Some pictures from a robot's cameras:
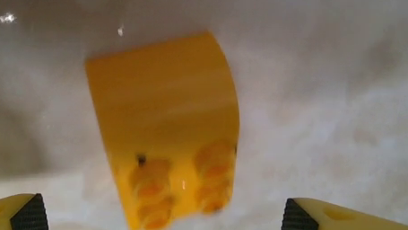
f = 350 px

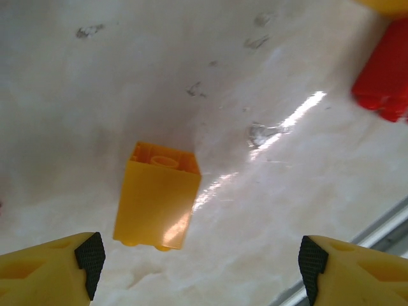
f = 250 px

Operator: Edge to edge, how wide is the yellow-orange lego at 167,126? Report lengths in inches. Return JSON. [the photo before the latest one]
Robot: {"answer_in": 1.2}
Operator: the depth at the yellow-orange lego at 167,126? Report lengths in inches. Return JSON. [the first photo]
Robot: {"answer_in": 3.1}
